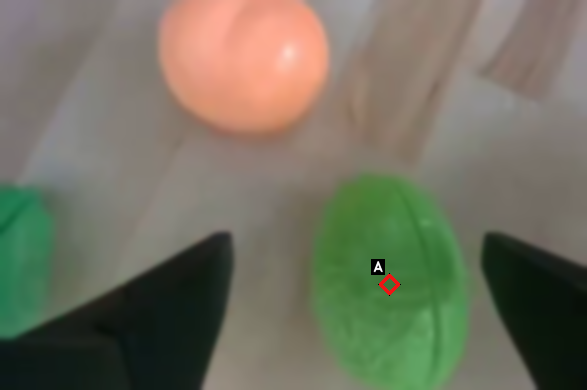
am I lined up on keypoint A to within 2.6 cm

yep

